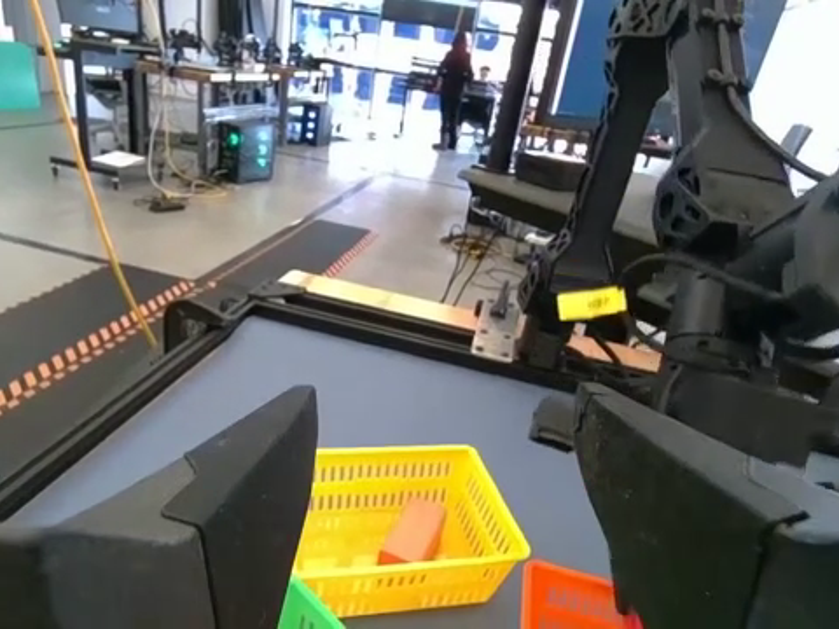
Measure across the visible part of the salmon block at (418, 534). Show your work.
Actual size ≈ 3.3 cm
Endpoints: (392, 528), (438, 539)
Apparent size = √((438 − 392)² + (539 − 528)²) = 47 px
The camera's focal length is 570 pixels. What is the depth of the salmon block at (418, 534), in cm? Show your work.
Depth = focal length × actual size ÷ apparent size = 570 × 3.3 ÷ 47 = 40.0 cm
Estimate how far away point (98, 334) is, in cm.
223.0
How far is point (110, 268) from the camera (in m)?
2.823
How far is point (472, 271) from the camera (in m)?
3.324
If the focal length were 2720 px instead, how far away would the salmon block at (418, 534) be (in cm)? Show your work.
Depth = focal length × actual size ÷ apparent size = 2720 × 3.3 ÷ 47 = 191.0 cm
